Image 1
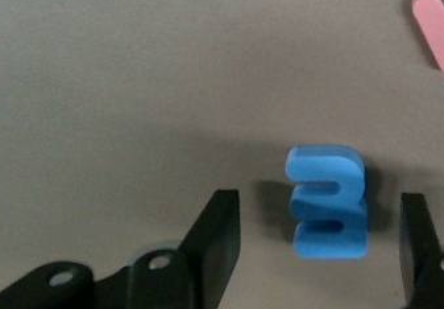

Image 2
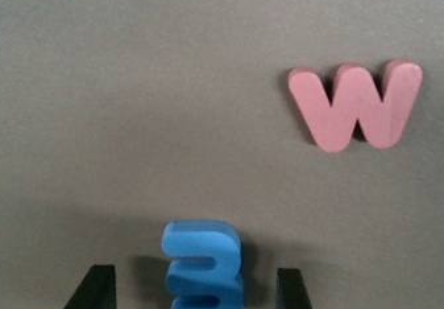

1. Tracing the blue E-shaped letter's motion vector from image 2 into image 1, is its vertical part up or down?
Up.
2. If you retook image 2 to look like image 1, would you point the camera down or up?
Down.
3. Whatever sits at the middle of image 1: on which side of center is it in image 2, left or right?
Left.
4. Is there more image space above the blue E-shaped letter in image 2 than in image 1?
Yes.
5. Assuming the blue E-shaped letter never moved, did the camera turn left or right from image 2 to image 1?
Left.
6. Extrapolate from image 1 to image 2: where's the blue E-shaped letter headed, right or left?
Left.
